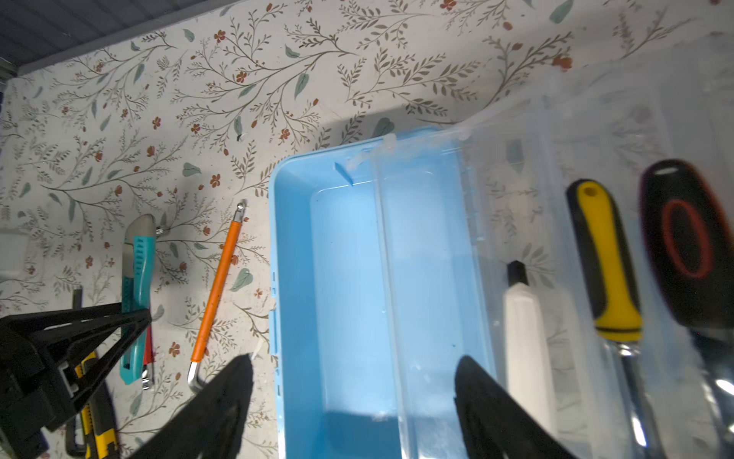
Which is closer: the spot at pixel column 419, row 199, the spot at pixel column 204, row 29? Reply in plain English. The spot at pixel column 419, row 199 is in front.
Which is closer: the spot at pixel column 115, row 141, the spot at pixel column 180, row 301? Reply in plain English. The spot at pixel column 180, row 301 is in front.
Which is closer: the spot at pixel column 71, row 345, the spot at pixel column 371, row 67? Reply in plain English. The spot at pixel column 71, row 345 is in front.
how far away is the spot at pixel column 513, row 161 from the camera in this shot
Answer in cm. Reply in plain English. 23.8 cm from the camera.
